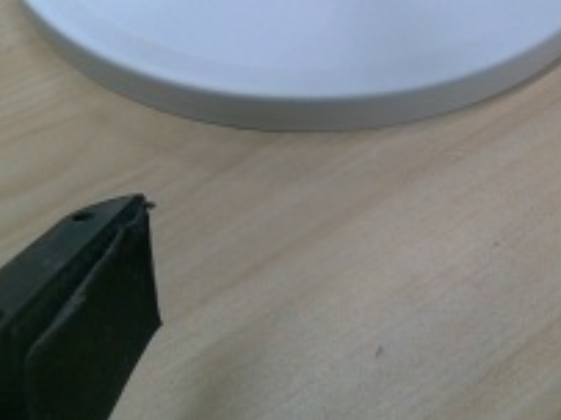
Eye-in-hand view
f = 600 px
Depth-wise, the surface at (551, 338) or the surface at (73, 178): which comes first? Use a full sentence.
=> Comparing the surface at (551, 338) with the surface at (73, 178), the nearer to the camera is the surface at (551, 338).
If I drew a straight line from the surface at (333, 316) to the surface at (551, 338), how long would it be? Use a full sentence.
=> The vector from the surface at (333, 316) to the surface at (551, 338) has a length of 1.9 inches.
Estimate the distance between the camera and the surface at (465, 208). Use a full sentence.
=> From the viewpoint of this photo, the surface at (465, 208) is 5.6 inches away.
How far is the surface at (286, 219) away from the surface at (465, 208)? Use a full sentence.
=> Measured point to point, the surface at (286, 219) and the surface at (465, 208) are 1.7 inches apart.
